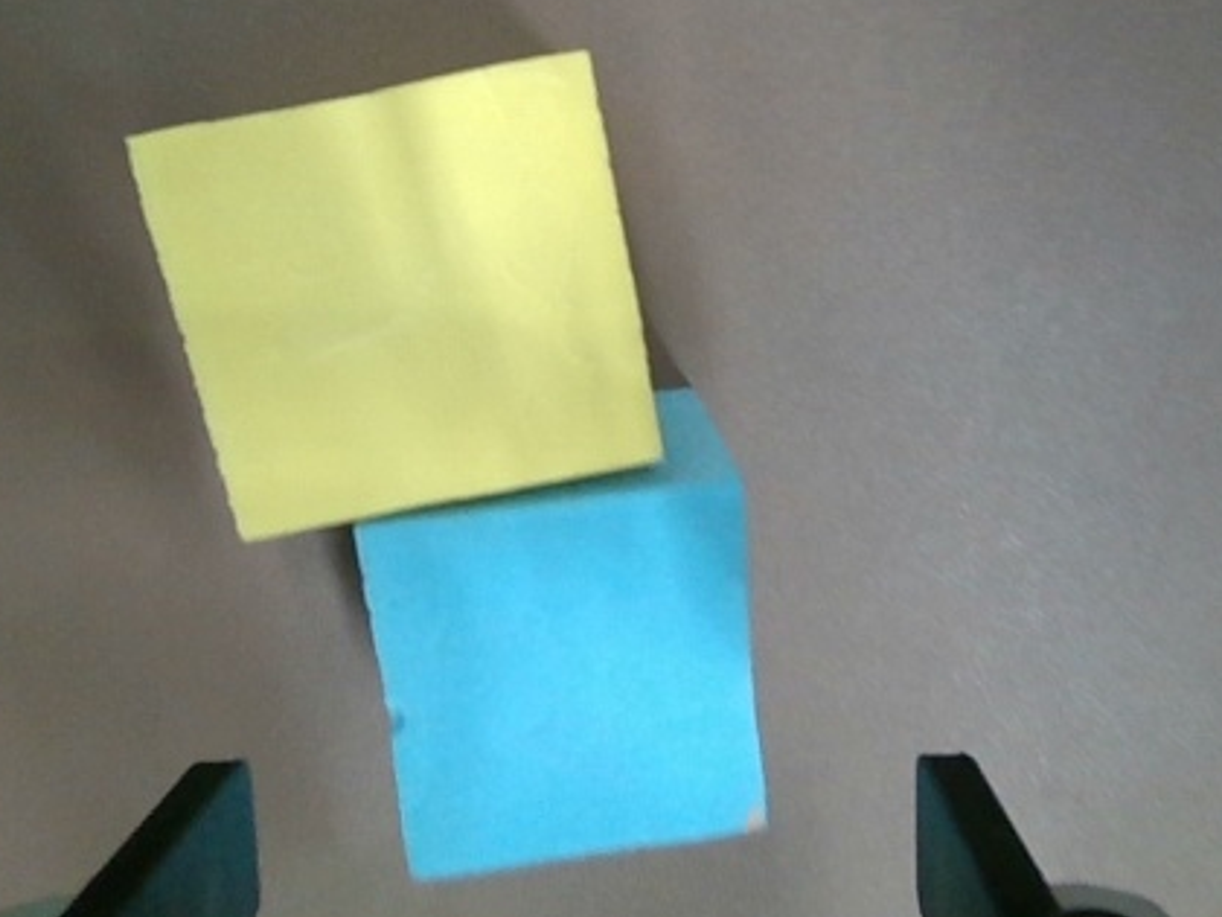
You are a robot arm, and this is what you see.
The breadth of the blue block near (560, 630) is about 2 in.
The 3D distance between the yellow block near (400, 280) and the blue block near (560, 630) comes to 2 in.
